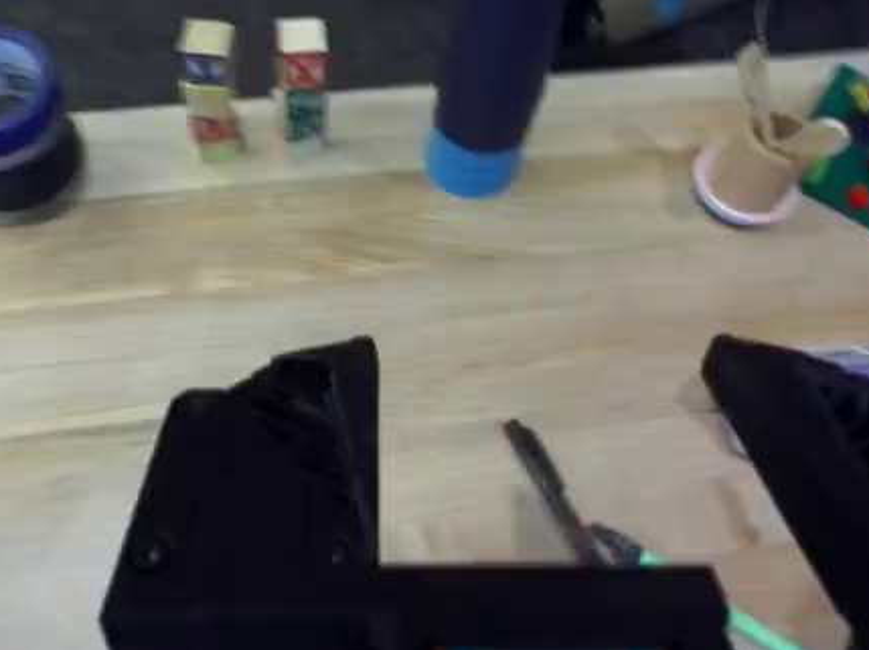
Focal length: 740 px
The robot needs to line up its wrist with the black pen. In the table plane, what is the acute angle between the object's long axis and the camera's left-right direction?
61 degrees

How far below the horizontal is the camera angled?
63 degrees

